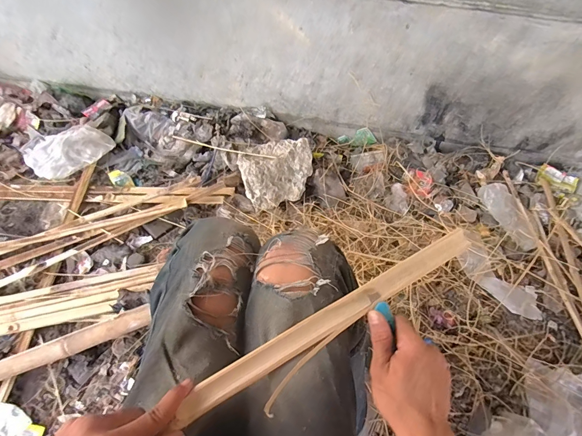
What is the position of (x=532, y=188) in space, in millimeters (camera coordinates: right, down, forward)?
(761, -91, 992)

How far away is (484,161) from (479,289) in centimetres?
42.6

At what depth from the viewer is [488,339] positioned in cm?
76.2

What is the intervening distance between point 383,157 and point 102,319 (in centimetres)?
91.3

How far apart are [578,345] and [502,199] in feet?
1.396

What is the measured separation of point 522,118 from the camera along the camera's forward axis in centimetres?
93.7

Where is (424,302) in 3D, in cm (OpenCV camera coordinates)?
(35.0, 22.1, 82.7)

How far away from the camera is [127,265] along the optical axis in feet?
2.870

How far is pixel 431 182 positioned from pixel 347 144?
1.000 ft

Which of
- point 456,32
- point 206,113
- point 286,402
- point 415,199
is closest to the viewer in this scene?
point 286,402

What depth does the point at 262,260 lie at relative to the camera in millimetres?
406

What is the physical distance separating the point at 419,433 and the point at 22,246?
40.13 inches

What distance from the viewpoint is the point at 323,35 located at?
0.874 m

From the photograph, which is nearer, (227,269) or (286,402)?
(286,402)

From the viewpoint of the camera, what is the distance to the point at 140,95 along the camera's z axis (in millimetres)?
1138

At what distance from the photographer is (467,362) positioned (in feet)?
2.397

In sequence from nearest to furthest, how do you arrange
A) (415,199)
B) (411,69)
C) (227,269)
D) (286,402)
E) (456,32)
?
(286,402) < (227,269) < (456,32) < (411,69) < (415,199)

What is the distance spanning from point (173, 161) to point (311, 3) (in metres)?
0.610

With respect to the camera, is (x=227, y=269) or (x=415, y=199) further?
(x=415, y=199)

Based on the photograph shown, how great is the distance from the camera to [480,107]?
0.938 metres

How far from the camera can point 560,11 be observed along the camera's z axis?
714 mm

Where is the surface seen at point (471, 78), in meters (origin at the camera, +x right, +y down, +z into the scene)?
(0.490, -0.377, 0.876)
